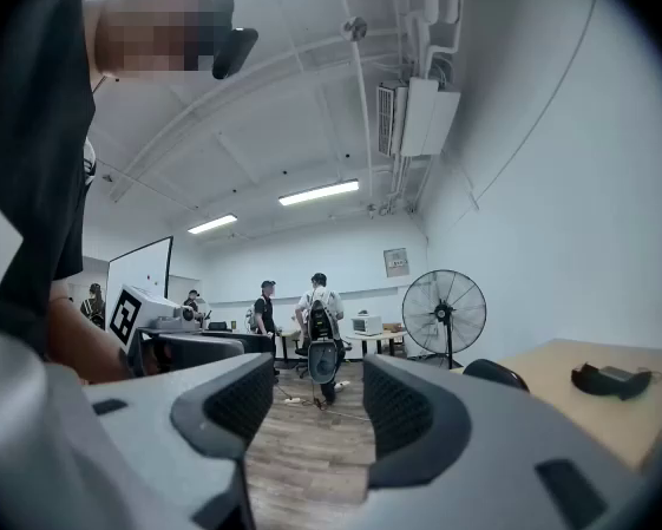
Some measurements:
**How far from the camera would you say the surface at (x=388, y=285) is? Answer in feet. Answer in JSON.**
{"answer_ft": 12.1}

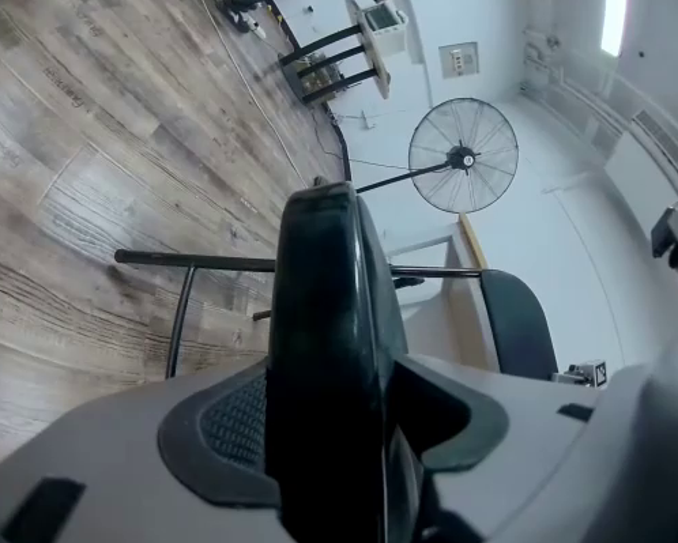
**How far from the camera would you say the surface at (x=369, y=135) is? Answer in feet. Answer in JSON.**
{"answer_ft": 9.3}

